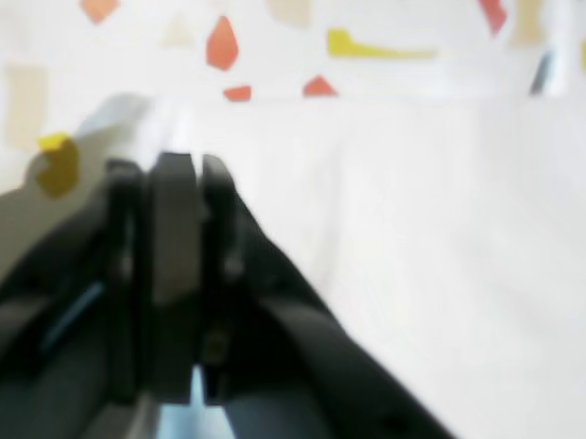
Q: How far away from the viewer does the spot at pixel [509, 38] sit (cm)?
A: The spot at pixel [509, 38] appears at a camera distance of 14.4cm.
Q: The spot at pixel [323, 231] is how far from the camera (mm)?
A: In camera coordinates, the spot at pixel [323, 231] has a depth of 121mm.
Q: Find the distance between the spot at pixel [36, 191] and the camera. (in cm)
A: Along the camera's viewing axis, the spot at pixel [36, 191] is 9.7cm out.
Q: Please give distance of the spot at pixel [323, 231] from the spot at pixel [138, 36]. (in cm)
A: The straight-line distance between the spot at pixel [323, 231] and the spot at pixel [138, 36] is 5.2cm.
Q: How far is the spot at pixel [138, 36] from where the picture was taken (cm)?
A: Along the camera's viewing axis, the spot at pixel [138, 36] is 10.7cm out.
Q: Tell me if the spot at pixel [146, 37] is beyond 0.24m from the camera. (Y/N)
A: N
